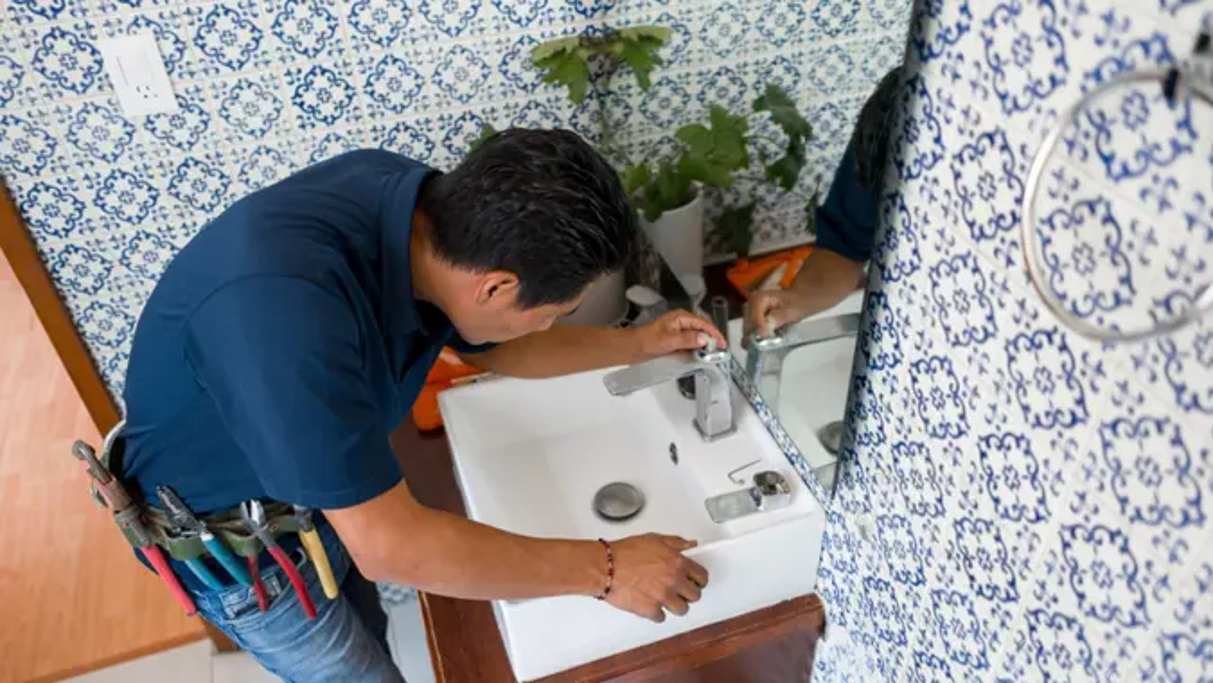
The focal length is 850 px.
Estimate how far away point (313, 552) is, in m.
1.130
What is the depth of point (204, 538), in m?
1.067
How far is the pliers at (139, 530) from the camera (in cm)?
104.9
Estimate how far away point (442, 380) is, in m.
1.504
